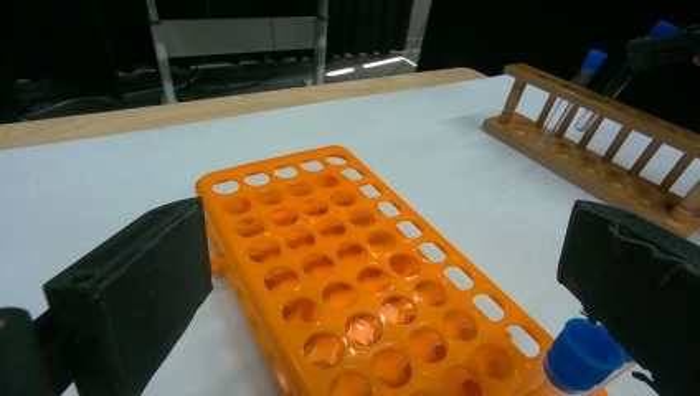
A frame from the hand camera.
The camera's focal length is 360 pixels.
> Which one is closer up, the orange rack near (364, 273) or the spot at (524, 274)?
The orange rack near (364, 273).
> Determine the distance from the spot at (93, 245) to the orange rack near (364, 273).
19.7 centimetres.
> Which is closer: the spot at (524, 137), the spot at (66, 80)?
The spot at (524, 137).
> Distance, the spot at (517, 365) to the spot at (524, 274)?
12.8 centimetres.
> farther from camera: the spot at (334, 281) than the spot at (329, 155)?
No.
